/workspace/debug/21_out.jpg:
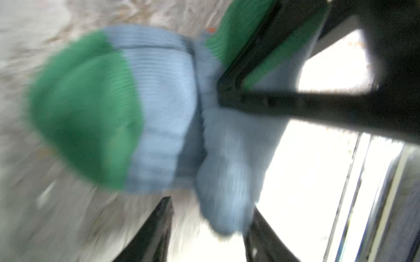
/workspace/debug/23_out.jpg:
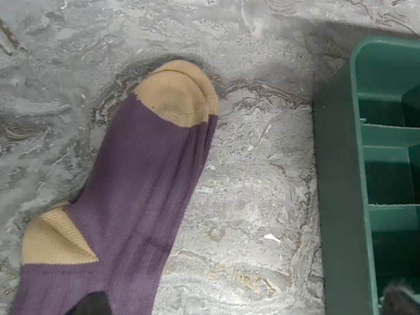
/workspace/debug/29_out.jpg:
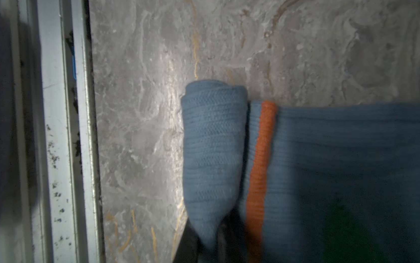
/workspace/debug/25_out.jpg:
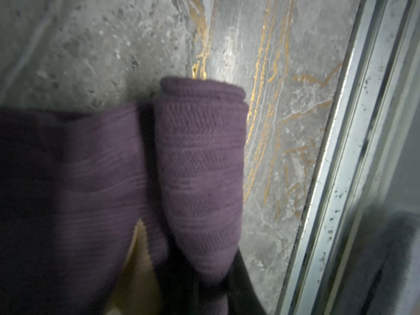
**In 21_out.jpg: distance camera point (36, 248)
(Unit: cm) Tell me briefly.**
Estimated at 9.9 cm.

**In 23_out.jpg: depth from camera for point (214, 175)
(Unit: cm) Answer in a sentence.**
The depth is 27.2 cm.

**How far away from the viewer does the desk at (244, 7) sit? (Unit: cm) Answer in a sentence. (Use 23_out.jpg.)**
It's roughly 30.3 cm from the lens.

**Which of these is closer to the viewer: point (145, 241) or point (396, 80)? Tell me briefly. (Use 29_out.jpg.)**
point (396, 80)

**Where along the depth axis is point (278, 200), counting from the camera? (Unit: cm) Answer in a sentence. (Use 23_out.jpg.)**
I'd say 27.4 cm.

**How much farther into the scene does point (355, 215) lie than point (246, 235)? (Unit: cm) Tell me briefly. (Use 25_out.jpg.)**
About 3.3 cm.

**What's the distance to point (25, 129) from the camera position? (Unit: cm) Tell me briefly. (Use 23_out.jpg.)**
Somewhere near 26.1 cm.

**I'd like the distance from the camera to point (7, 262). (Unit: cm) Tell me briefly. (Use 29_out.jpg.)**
Around 12.7 cm.

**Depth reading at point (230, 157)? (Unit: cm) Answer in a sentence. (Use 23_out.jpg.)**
It's roughly 27.6 cm from the lens.

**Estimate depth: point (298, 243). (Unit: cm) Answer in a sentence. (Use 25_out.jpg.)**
I'd say 13.8 cm.

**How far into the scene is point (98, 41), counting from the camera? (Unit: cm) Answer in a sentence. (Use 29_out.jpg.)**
I'd estimate 11.6 cm.

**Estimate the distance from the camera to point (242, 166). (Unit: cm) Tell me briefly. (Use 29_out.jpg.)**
Looks like 8.7 cm.

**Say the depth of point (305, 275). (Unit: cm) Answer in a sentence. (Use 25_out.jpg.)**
It's 15.1 cm away.

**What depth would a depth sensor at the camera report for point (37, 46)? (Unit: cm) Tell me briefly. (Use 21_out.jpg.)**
Roughly 8.3 cm.

